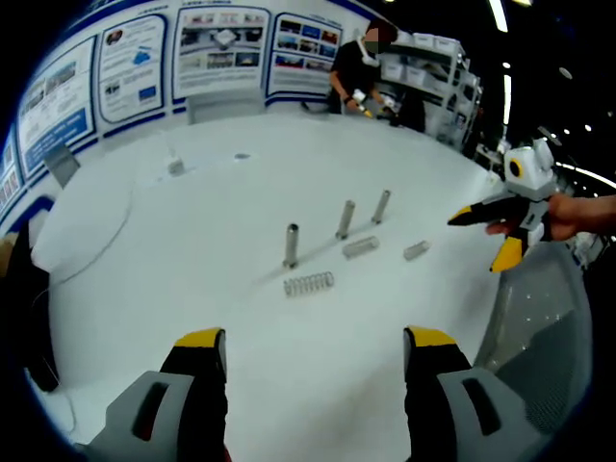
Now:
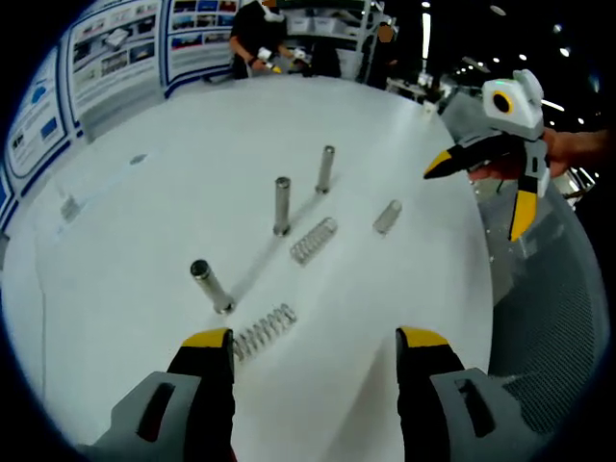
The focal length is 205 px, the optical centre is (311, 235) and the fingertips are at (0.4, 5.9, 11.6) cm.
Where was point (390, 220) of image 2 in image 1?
[415, 253]
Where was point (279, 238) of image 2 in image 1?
[338, 239]
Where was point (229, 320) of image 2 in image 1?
[289, 273]
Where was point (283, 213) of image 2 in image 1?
[345, 225]
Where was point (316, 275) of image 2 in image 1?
[354, 267]
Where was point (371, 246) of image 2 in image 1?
[397, 266]
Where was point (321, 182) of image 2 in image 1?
[376, 215]
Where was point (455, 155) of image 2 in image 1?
[475, 210]
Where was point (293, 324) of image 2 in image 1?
[329, 288]
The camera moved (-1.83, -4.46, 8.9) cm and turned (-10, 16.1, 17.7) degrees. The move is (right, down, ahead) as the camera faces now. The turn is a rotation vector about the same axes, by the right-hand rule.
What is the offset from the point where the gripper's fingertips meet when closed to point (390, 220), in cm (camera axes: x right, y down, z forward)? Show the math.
Same point in image 1: (415, 253)
Lens distortion: too large to triangulate
Depth ≈ 21.0 cm
Right of the camera ≈ 8.6 cm
Down from the camera ≈ -1.6 cm
From the fingertips = (right, down, depth) - fingertips = (8.6, -1.6, 21.0) - (0.4, 5.9, 11.6) = (8.2, -7.5, 9.4) cm
If I closed now, would that point be between the fingertips? no
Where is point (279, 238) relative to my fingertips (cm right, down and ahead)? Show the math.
Same point in image 1: (338, 239)
Lens distortion: small
Corrected for the turn = (338, 239) rotated by (10, -16.1, -17.7) degrees = (275, 204)
Disparity in y = 204 - 238 = -34 px
Pixels from centre = 204 - 235 = -31 px
Depth = (focal length × move down - pixels from centre × move ahead) / disparity = (205 × (-4.46) - (-31) × 8.9) / (-34) = (-914.3 - (-275.9)) / (-34) = -638.4 / (-34) = 18.8 cm
Right of the camera = (x - centre x) × depth / focal length = (279 - 311) × 18.8 / 205 = -2.9 cm
Down from the camera = (y - centre y) × depth / focal length = (238 - 235) × 18.8 / 205 = 0.3 cm
From the fingertips = (right, down, depth) - fingertips = (-2.9, 0.3, 18.8) - (0.4, 5.9, 11.6) = (-3.3, -5.6, 7.2) cm
If I closed now, would that point be between the fingertips? no
